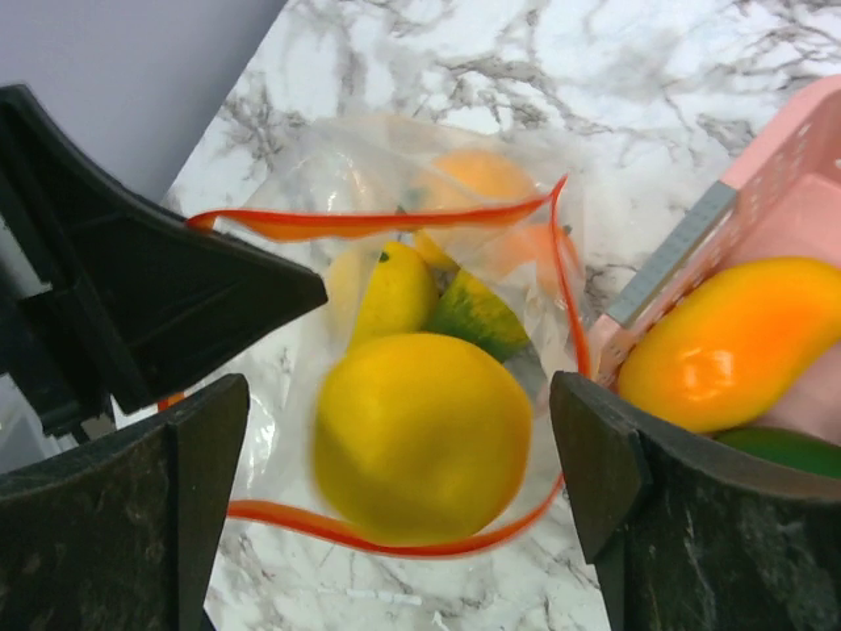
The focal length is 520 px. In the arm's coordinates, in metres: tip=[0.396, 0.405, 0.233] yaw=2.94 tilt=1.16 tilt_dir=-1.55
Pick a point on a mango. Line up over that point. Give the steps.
Mango: pixel (726, 354)
Where the gripper would land: (433, 387)
Gap right in the picture ≈ 0.094 m
Gap up in the picture ≈ 0.020 m
Picture right, in the arm's axes = (cos(yaw), sin(yaw)) = (cos(2.94), sin(2.94)) = (-0.980, 0.200)
Picture up, in the arm's axes = (-sin(yaw), cos(yaw)) = (-0.200, -0.980)
Move = gap right × picture right + gap up × picture up = 0.094 × (-0.980, 0.200) + 0.020 × (-0.200, -0.980) = (-0.096, -0.001) m
New position = tip + move = (0.396, 0.405) + (-0.096, -0.001) = (0.300, 0.404) m
Length of the move = √((-0.096)² + (-0.001)²) = 0.096 m
Lined up before the move (within 0.02 m)? 0.096 ≥ 0.02, so no
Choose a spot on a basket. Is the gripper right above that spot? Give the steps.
Basket: pixel (775, 204)
Where the gripper would land: (433, 387)
Gap right in the picture ≈ 0.133 m
Gap up in the picture ≈ 0.108 m
Picture right, in the arm's axes = (cos(yaw), sin(yaw)) = (cos(2.94), sin(2.94)) = (-0.980, 0.200)
Picture up, in the arm's axes = (-sin(yaw), cos(yaw)) = (-0.200, -0.980)
Move = gap right × picture right + gap up × picture up = 0.133 × (-0.980, 0.200) + 0.108 × (-0.200, -0.980) = (-0.152, -0.079) m
New position = tip + move = (0.396, 0.405) + (-0.152, -0.079) = (0.244, 0.326) m
Length of the move = √((-0.152)² + (-0.079)²) = 0.171 m
Lined up (within 0.02 m)? 0.171 ≥ 0.02, so no
